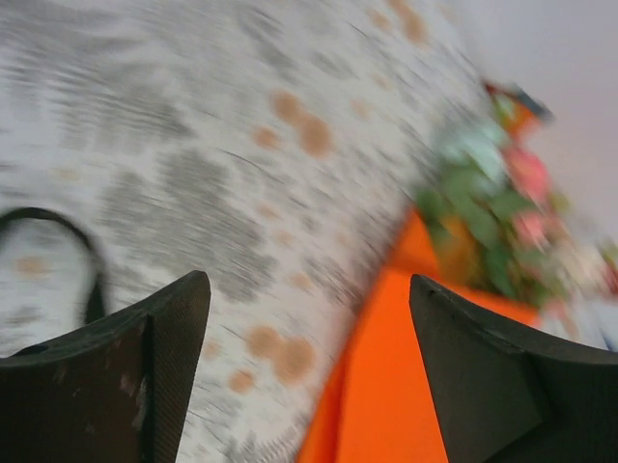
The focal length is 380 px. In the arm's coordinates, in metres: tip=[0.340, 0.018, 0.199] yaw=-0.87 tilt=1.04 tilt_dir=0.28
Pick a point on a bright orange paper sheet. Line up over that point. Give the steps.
Bright orange paper sheet: pixel (374, 415)
Going straight down, the gripper lands at: (176, 261)
Error right in the image ≈ 0.185 m
Error up in the image ≈ -0.155 m
Image right, in the arm's axes = (cos(yaw), sin(yaw)) = (cos(-0.87), sin(-0.87)) = (0.645, -0.764)
Image up, in the arm's axes = (-sin(yaw), cos(yaw)) = (0.764, 0.645)
Move = error right × image right + error up × image up = 0.185 × (0.645, -0.764) + (-0.155) × (0.764, 0.645) = (0.001, -0.241) m
New position = tip + move = (0.340, 0.018) + (0.001, -0.241) = (0.341, -0.223) m
Distance to move = √(0.001² + (-0.241)²) = 0.241 m
Lined up before moving (within 0.02 m)? 0.241 ≥ 0.02, so no
